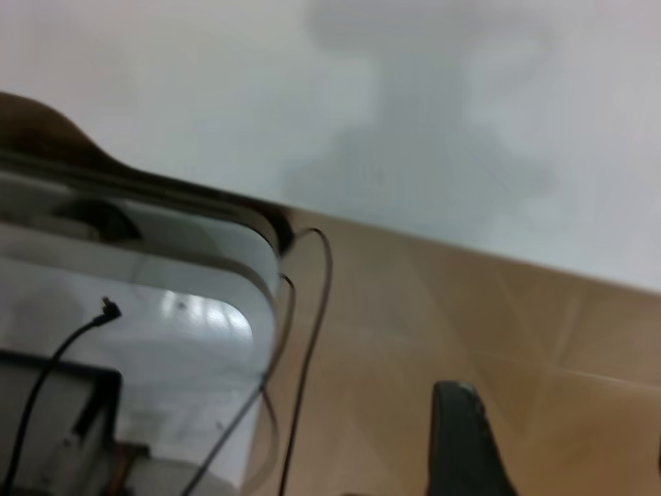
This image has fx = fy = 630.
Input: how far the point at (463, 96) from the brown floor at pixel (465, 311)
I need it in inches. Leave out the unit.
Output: 40.2
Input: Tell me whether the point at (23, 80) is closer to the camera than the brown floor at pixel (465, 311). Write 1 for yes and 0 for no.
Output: 1
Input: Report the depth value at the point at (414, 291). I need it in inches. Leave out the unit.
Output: 52.1
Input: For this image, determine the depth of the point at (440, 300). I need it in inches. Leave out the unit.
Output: 52.5
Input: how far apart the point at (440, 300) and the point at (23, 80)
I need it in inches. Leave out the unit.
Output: 42.6
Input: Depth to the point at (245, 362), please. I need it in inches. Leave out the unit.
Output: 25.1
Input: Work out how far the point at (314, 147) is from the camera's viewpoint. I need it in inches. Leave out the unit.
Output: 14.8
